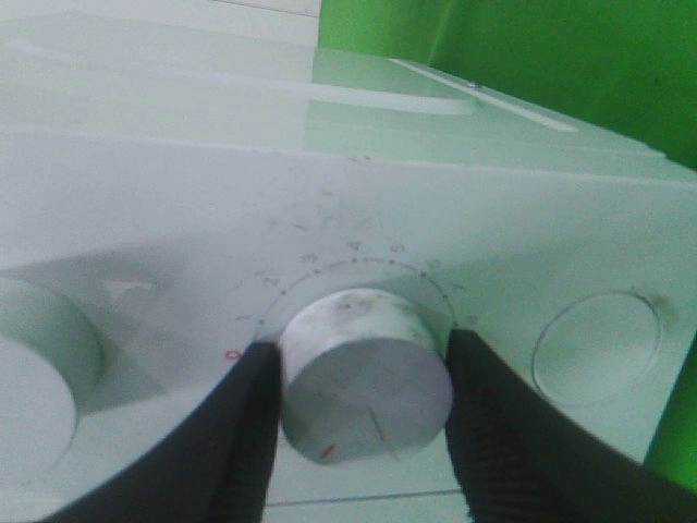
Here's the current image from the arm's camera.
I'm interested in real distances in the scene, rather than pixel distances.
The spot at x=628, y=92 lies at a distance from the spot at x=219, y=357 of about 16.2 cm.
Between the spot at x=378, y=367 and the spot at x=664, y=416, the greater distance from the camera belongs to the spot at x=664, y=416.
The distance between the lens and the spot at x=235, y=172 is 10.1 cm.
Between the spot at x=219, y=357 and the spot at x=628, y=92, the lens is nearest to the spot at x=219, y=357.
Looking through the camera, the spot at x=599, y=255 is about 12.0 cm away.
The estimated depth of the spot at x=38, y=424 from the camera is 10.2 cm.
